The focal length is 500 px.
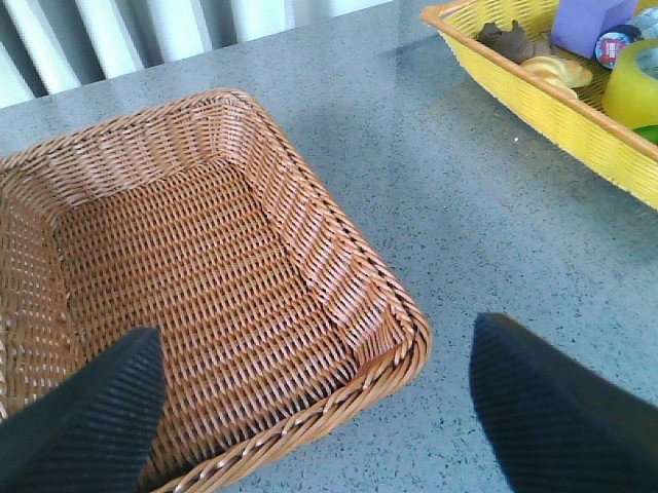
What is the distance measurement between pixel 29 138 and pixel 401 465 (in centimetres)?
52.0

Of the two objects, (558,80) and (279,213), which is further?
(558,80)

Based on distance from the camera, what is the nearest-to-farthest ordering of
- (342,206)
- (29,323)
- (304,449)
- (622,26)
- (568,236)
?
1. (304,449)
2. (29,323)
3. (568,236)
4. (342,206)
5. (622,26)

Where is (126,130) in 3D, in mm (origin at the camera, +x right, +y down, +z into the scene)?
(-185, -85, 462)

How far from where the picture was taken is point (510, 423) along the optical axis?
0.292 feet

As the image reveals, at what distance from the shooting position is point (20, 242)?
39.5 cm

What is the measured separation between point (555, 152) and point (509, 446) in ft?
1.49

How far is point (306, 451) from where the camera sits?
31.4 cm

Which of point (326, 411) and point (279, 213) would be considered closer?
point (326, 411)

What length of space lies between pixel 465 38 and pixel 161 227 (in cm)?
35.6

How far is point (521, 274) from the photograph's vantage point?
0.39 metres

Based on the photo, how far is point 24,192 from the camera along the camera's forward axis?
1.429 ft

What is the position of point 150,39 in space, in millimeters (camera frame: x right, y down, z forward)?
(-232, -239, 660)

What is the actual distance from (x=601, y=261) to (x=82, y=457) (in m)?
0.41

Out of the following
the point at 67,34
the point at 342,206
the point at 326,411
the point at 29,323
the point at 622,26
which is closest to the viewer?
the point at 326,411

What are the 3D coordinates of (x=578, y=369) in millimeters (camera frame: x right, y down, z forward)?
(39, 23, 80)

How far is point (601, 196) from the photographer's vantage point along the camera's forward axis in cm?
44.3

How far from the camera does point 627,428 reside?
6.4cm

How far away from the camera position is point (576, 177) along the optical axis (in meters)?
0.46

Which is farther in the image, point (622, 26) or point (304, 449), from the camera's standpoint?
point (622, 26)

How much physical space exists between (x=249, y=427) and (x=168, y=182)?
25.5 centimetres

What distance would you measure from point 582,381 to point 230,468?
21.2 cm

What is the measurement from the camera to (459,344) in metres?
0.36
